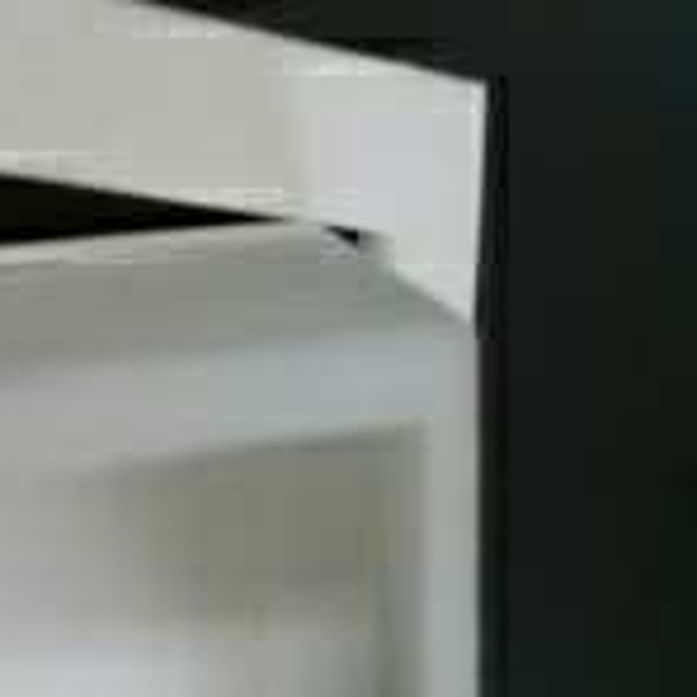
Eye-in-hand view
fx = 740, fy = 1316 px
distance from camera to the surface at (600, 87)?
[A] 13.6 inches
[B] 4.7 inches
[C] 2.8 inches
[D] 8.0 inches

D

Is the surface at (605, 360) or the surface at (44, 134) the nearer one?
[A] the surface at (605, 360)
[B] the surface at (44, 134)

B

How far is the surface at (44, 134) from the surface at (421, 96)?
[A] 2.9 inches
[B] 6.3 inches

A

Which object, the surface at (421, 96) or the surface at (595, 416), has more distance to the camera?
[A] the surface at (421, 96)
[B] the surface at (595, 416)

B

